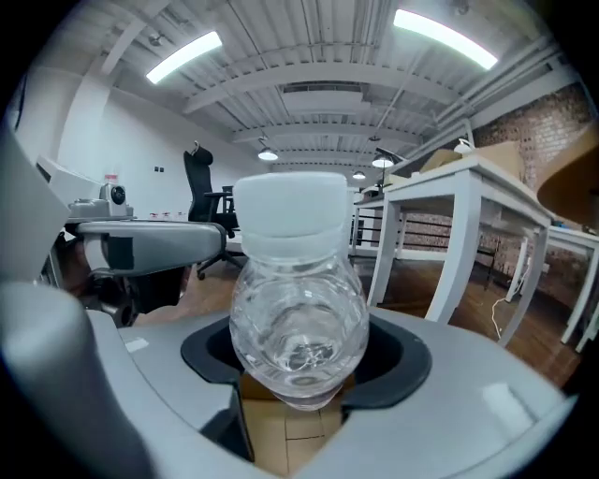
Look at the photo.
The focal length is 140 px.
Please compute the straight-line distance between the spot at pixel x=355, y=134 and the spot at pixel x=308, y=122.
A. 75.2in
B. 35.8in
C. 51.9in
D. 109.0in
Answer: C. 51.9in
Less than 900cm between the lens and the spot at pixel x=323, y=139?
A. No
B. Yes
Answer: B. Yes
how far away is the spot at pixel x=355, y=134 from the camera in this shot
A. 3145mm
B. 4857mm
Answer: A. 3145mm
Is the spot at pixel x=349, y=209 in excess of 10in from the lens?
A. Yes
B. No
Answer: A. Yes
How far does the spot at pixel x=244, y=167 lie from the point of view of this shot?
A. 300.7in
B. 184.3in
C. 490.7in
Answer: B. 184.3in
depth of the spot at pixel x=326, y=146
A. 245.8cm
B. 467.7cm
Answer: B. 467.7cm
